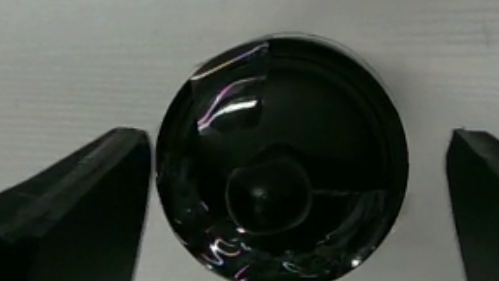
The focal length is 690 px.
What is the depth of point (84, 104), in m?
0.28
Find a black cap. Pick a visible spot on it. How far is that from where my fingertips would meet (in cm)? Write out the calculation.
Where the fingertips would meet: pixel (295, 145), depth ≈ 14.9 cm
Black cap: pixel (281, 162), depth ≈ 12.8 cm
Forward = object depth - fingertip depth = 12.8 - 14.9 = -2.1 cm
Right of the fingertips ≈ -0.3 cm
Down from the fingertips ≈ 0.0 cm
Total distance = √(forward² + right² + down²) = √((-2.1)² + (-0.3)² + 0.0²) = 2.1 cm
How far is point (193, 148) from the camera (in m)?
0.16
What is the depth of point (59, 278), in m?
0.10
